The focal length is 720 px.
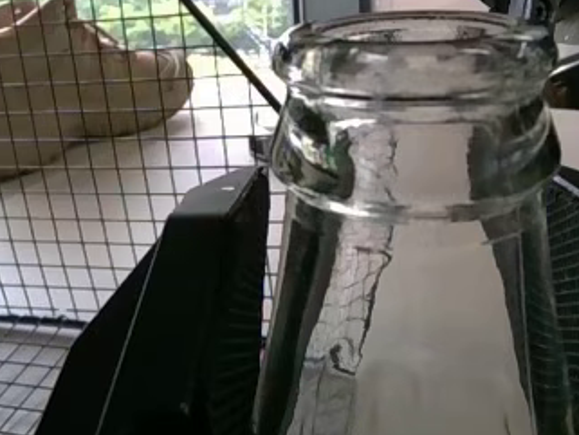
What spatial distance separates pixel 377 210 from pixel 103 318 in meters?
0.030

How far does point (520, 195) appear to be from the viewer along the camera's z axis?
72 mm

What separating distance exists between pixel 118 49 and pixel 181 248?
0.577 metres

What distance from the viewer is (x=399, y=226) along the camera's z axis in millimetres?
76

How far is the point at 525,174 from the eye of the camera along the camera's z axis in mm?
73

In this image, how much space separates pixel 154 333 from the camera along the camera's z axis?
6.9 centimetres

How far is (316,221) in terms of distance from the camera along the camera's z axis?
0.076 meters

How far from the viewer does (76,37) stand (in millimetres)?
574

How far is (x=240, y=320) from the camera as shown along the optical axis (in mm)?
78

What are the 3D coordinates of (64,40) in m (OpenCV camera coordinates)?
(-0.178, -0.141, 0.564)

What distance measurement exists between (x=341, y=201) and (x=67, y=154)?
1.865 feet

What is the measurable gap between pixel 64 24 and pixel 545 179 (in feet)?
1.797

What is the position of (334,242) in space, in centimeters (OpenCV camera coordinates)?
(0.5, 0.3, 7.6)

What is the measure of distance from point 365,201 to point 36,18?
525 millimetres

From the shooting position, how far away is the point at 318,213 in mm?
76

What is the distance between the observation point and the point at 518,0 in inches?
5.58

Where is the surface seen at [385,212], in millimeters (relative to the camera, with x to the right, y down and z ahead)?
(10, -1, 76)
